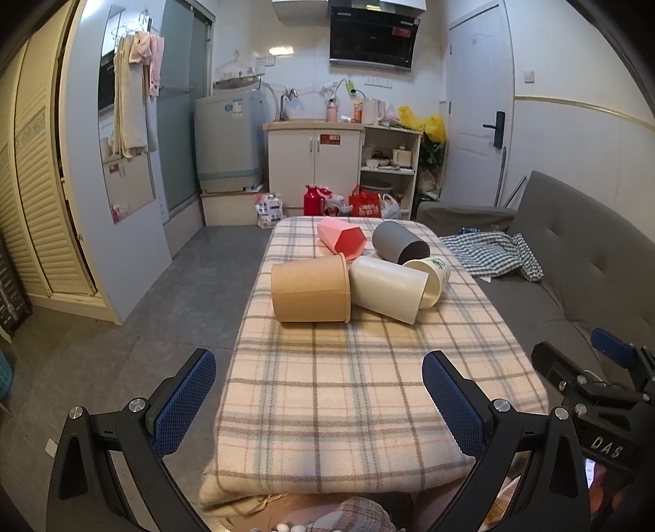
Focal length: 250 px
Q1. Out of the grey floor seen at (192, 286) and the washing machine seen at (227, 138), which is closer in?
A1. the grey floor

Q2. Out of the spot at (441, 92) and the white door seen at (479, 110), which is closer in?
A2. the white door seen at (479, 110)

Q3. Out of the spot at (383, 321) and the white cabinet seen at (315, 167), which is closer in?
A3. the spot at (383, 321)

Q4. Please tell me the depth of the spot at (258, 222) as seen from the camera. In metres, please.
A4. 1.928 m

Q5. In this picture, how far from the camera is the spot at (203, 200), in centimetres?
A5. 182.4 cm

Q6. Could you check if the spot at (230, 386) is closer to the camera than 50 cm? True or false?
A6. true

